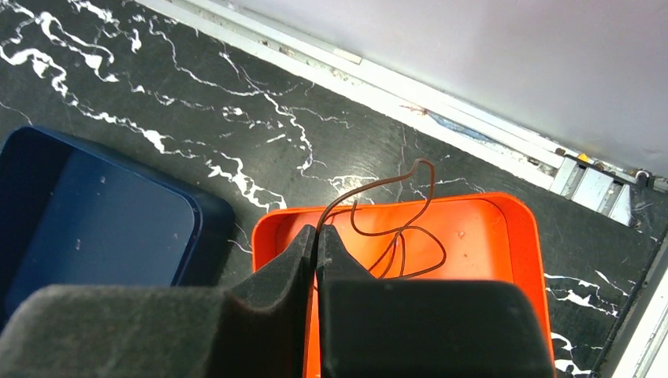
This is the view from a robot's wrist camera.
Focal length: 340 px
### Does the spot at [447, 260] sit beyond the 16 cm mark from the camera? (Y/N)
Y.

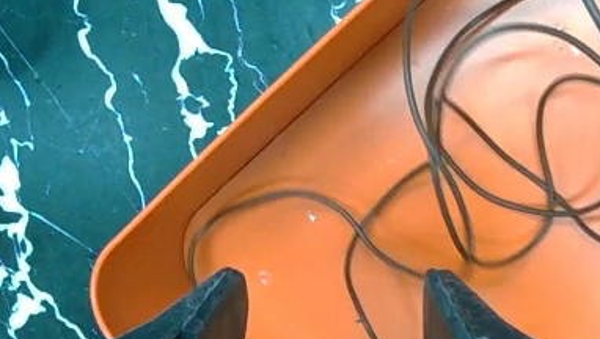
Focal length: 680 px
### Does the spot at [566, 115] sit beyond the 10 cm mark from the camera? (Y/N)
Y.

